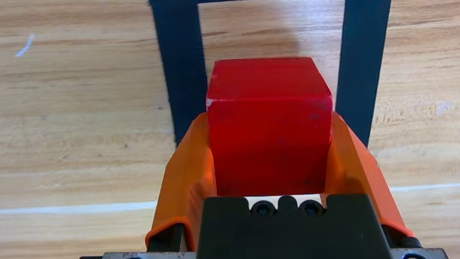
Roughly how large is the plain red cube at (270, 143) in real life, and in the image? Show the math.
Real size ≈ 5.4 cm
Edges: (268, 59), (272, 194)
Size in pixels = √((272 − 268)² + (194 − 59)²) = 135 px
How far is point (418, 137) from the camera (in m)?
0.17
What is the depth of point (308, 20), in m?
0.14
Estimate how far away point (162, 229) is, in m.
0.09
